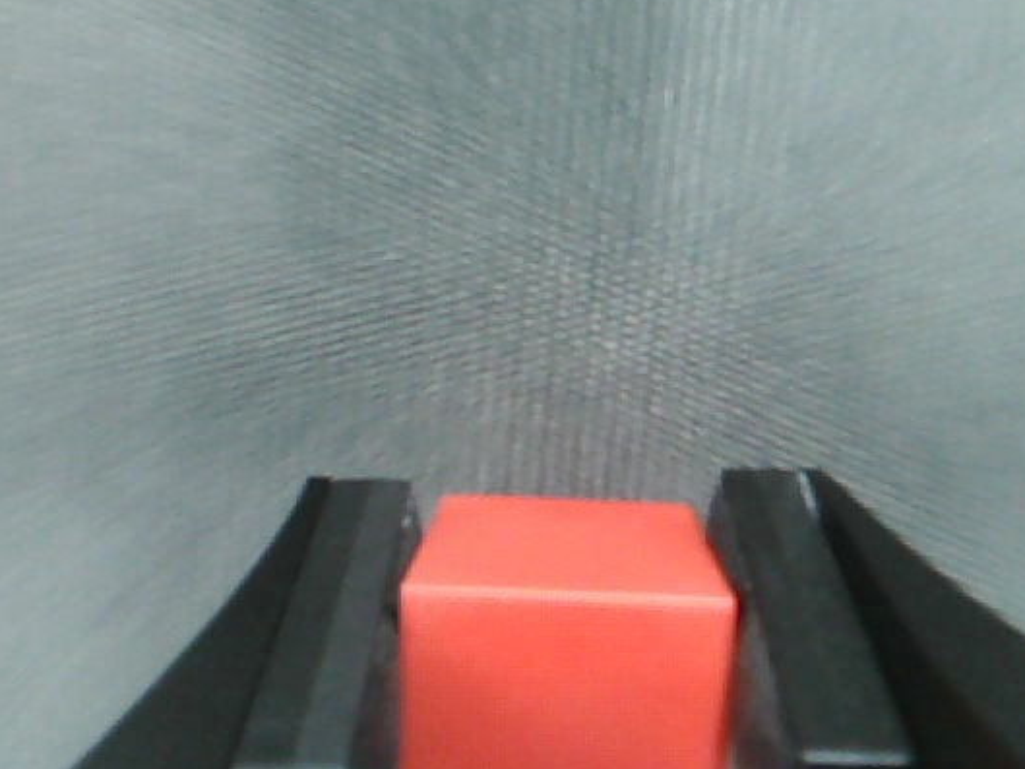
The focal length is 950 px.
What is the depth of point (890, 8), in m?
0.131
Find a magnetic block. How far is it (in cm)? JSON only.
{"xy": [568, 622], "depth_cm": 9.2}
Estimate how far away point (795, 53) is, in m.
0.131
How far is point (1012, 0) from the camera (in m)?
0.131
